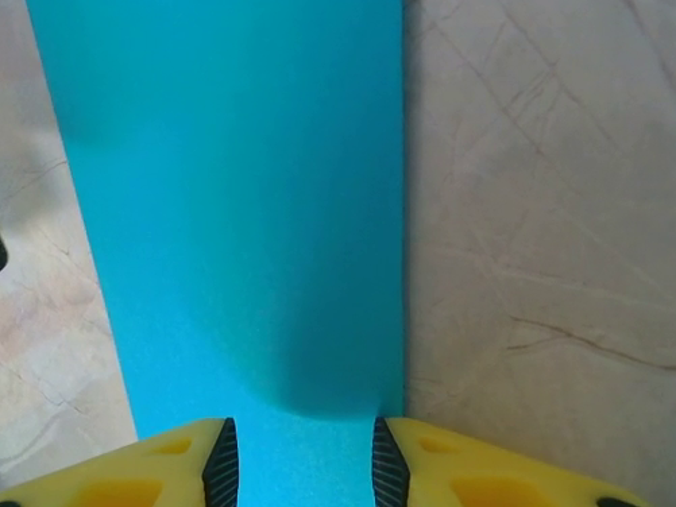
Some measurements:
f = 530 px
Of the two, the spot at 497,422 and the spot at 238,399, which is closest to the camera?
The spot at 497,422.

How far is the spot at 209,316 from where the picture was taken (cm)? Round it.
About 12cm.

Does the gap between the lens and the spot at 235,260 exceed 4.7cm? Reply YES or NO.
YES.

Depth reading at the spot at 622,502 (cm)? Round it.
About 6cm.

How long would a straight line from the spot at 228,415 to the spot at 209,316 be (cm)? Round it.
About 3cm.

